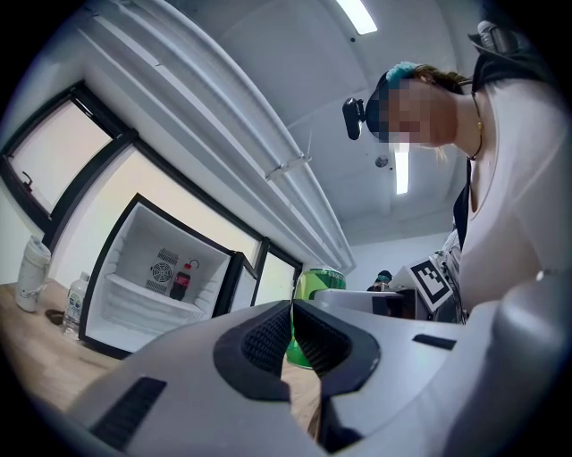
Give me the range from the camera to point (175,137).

0.6 m.

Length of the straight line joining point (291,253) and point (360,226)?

2.1 m.

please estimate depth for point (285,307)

0.1 m.

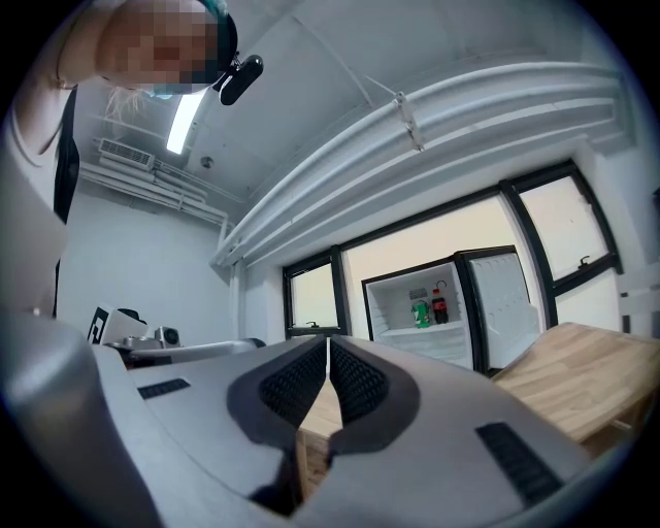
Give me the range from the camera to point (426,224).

1.2 m.

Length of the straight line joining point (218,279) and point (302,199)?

2.0 m.

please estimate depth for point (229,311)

2.1 m.

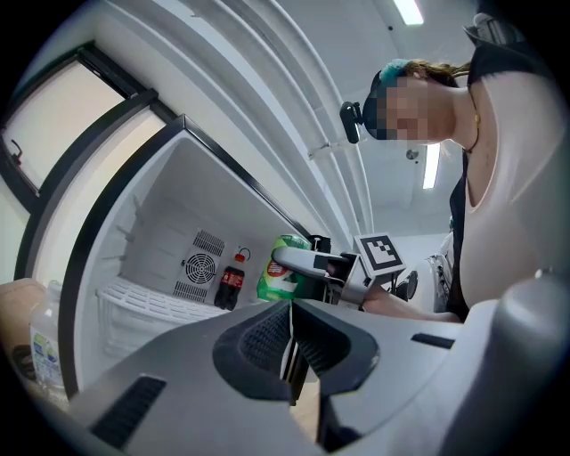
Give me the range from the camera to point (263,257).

0.5 m.

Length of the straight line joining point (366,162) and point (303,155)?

1.7 m.

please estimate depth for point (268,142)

0.9 m.

